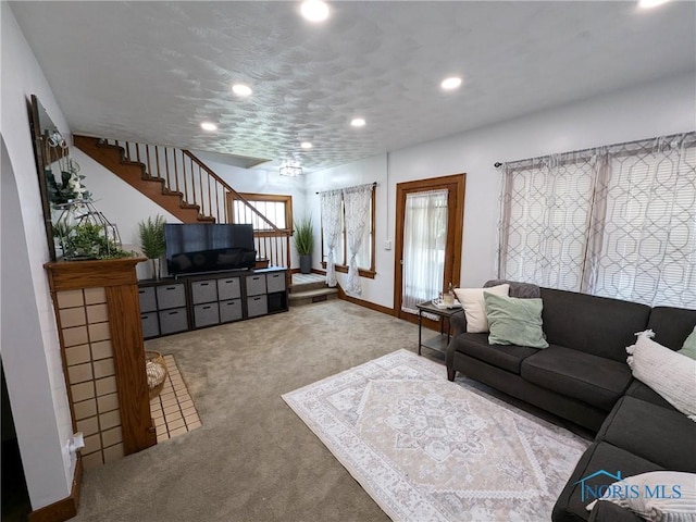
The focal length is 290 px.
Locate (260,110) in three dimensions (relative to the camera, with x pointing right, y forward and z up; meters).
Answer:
(-0.83, 2.77, 1.43)

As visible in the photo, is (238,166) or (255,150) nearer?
(255,150)

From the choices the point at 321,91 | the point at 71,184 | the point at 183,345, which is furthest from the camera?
the point at 183,345

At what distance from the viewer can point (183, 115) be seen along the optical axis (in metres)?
2.94

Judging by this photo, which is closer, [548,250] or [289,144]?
[548,250]

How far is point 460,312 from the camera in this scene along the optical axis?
2826 mm

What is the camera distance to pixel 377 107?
8.94 ft

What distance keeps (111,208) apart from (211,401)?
2996 mm

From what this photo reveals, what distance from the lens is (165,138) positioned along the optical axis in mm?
3756

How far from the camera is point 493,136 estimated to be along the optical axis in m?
3.23

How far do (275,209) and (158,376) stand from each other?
4373 millimetres

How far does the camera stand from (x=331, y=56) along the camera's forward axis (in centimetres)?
188

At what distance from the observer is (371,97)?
99.0 inches

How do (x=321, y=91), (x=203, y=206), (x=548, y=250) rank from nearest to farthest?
1. (x=321, y=91)
2. (x=548, y=250)
3. (x=203, y=206)

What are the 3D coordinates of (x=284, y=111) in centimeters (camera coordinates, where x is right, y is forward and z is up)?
(-61, 280, 144)

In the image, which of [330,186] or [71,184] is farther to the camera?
[330,186]

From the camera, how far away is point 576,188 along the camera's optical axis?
2668 millimetres

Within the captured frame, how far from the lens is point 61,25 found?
1.58 meters

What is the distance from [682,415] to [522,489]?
92 cm

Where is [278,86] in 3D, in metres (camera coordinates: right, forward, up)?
(-0.54, 2.29, 1.37)

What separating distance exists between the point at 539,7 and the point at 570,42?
0.48m

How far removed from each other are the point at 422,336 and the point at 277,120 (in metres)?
3.09

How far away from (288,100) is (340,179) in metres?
2.89
